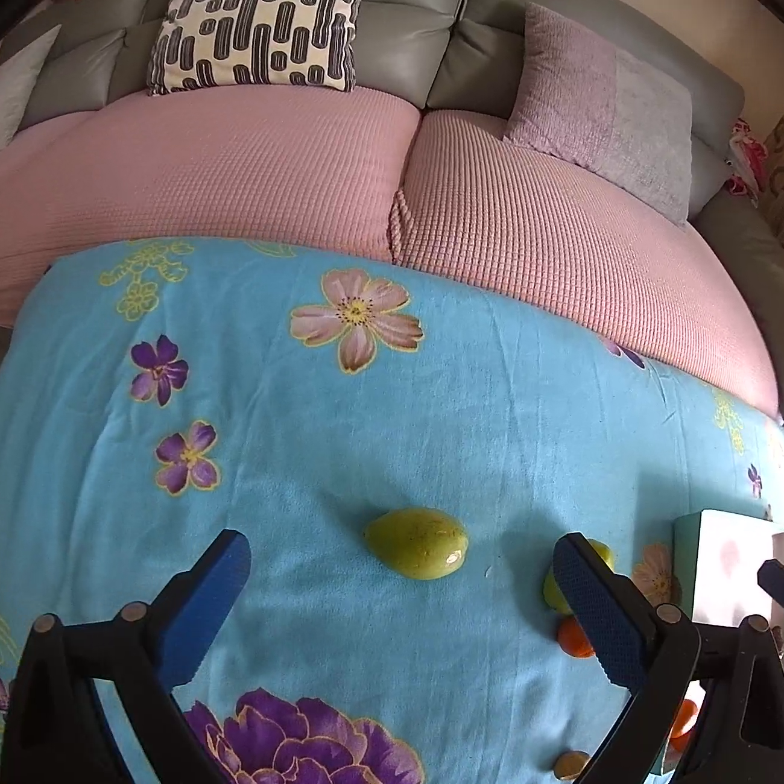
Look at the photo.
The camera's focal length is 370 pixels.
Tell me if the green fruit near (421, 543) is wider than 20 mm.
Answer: Yes
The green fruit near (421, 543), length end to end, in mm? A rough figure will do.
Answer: About 53 mm
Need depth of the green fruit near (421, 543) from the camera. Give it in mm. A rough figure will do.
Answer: About 176 mm
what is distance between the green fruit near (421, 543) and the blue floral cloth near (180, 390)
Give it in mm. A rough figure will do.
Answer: About 166 mm
